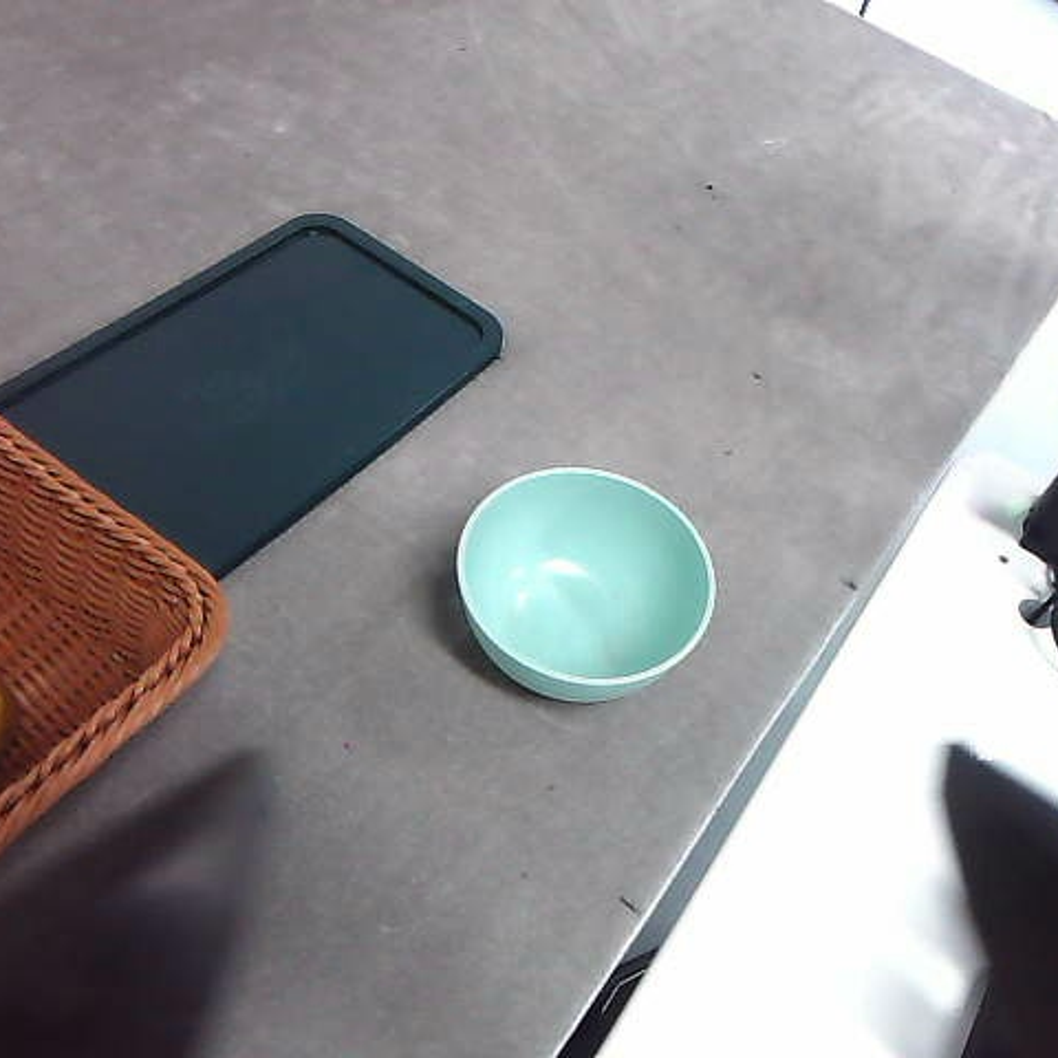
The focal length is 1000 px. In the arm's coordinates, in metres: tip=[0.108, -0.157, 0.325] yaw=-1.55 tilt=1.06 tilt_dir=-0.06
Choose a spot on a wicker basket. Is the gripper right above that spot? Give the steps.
Wicker basket: at (95, 622)
Going straight down, the gripper lands: below the picture
Offset right in the picture ≈ -0.187 m
Offset up in the picture ≈ 0.198 m
Picture right, in the arm's axes = (cos(yaw), sin(yaw)) = (cos(-1.55), sin(-1.55)) = (0.021, -1.000)
Picture up, in the arm's axes = (-sin(yaw), cos(yaw)) = (1.000, 0.021)
Move = offset right × picture right + offset up × picture up = -0.187 × (0.021, -1.000) + 0.198 × (1.000, 0.021) = (0.194, 0.191) m
Goal = tip + move = (0.108, -0.157) + (0.194, 0.191) = (0.302, 0.034) m
Length of the move = √(0.194² + 0.191²) = 0.272 m
Lined up (within 0.02 m)? 0.272 ≥ 0.02, so no
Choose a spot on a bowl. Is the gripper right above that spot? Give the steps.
Bowl: at (585, 578)
Going straight down, the gripper lands: below the picture
Offset right in the picture ≈ 0.030 m
Offset up in the picture ≈ 0.257 m
Picture right, in the arm's axes = (cos(yaw), sin(yaw)) = (cos(-1.55), sin(-1.55)) = (0.021, -1.000)
Picture up, in the arm's axes = (-sin(yaw), cos(yaw)) = (1.000, 0.021)
Move = offset right × picture right + offset up × picture up = 0.030 × (0.021, -1.000) + 0.257 × (1.000, 0.021) = (0.258, -0.025) m
Goal = tip + move = (0.108, -0.157) + (0.258, -0.025) = (0.366, -0.182) m
Length of the move = √(0.258² + (-0.025)²) = 0.259 m
Lined up (within 0.02 m)? 0.259 ≥ 0.02, so no
